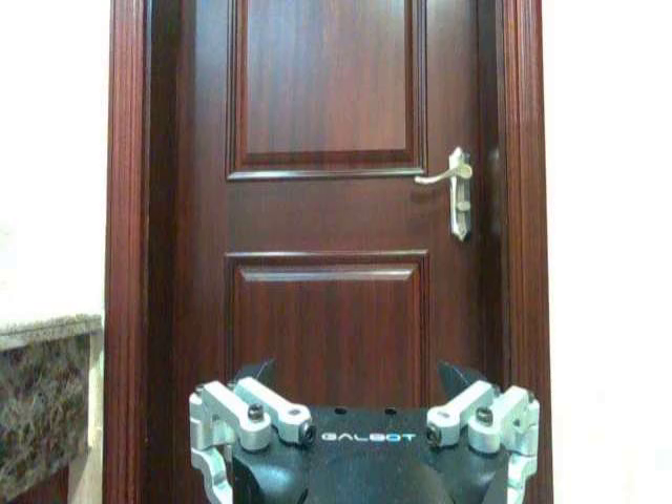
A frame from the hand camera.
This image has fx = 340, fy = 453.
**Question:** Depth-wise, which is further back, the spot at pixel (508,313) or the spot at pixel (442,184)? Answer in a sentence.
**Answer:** That's the spot at pixel (442,184).

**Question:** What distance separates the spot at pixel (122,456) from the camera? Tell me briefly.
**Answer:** Close to 62.8 cm.

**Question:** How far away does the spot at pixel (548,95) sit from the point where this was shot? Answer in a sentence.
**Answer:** I'd estimate 64.1 cm.

